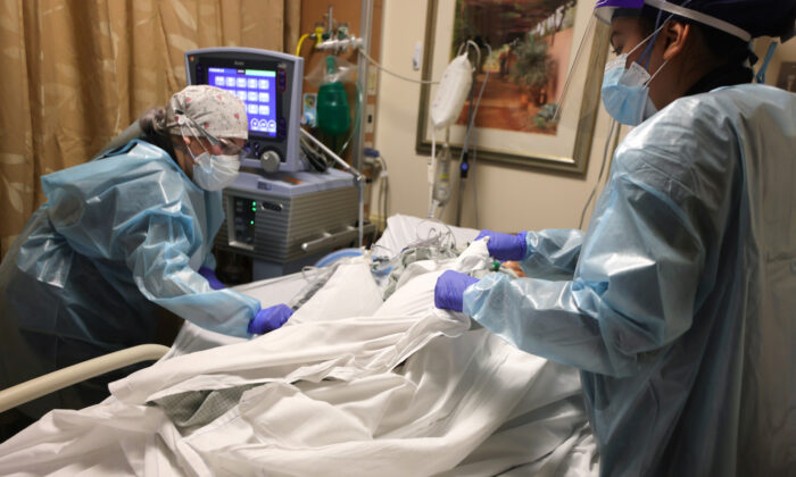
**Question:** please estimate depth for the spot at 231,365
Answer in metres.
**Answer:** 0.989 m.

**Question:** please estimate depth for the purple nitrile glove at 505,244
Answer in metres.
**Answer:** 1.430 m.

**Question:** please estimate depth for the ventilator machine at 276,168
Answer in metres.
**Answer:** 1.857 m.

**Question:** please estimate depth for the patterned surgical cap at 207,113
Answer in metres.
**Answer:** 1.465 m.

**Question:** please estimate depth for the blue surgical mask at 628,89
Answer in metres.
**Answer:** 1.060 m.

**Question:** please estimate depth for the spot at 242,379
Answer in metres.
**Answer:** 0.988 m.

